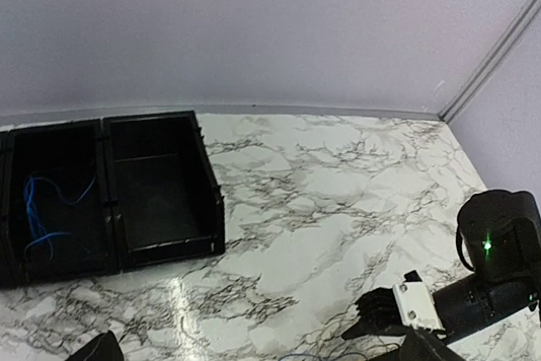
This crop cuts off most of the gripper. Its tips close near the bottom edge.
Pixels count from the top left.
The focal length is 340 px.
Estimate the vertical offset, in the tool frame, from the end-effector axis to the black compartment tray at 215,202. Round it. It's 9cm down.
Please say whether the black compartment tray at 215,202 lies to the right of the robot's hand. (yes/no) no
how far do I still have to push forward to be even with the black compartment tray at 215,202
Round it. 26cm more.
